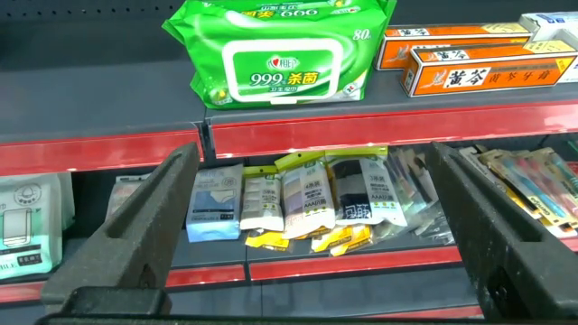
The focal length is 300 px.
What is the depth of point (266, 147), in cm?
34.0
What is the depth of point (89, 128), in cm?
33.3
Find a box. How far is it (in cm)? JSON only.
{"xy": [494, 67], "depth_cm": 34.4}
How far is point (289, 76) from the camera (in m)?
0.298
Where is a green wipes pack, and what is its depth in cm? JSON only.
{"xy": [280, 52], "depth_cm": 27.8}
